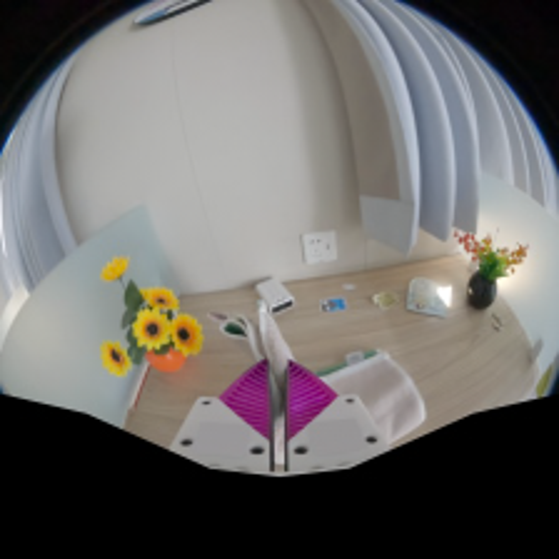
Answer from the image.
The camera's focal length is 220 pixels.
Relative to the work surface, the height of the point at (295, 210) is 0.205 m.
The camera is 0.368 m above the work surface.
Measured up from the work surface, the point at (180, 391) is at 0.000 m.
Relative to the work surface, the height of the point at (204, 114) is 0.495 m.
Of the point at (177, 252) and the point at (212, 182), the point at (177, 252) is lower.
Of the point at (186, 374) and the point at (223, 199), the point at (186, 374) is lower.
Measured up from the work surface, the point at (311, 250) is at 0.092 m.
